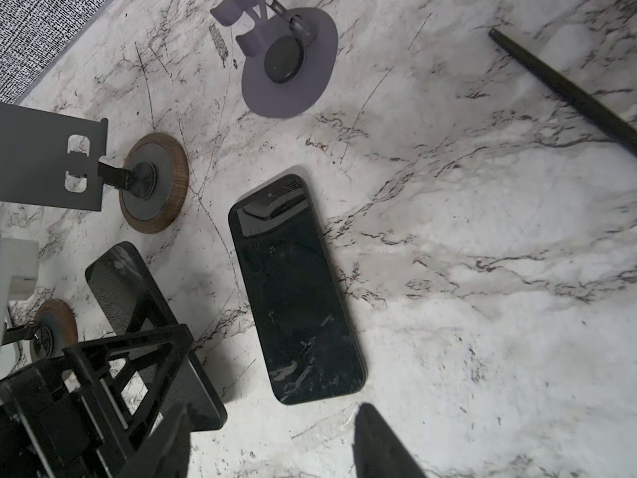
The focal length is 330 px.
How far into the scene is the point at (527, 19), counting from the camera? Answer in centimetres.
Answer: It's roughly 20.5 cm from the lens.
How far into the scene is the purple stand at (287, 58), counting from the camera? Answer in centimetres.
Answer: It's roughly 25.4 cm from the lens.
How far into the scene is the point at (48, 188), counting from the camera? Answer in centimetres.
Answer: It's roughly 22.2 cm from the lens.
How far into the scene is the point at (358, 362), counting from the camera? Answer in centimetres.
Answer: It's roughly 21.4 cm from the lens.
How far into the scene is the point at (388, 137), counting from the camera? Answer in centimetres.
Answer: It's roughly 22.7 cm from the lens.
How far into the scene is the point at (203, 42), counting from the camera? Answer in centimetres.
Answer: It's roughly 29.4 cm from the lens.
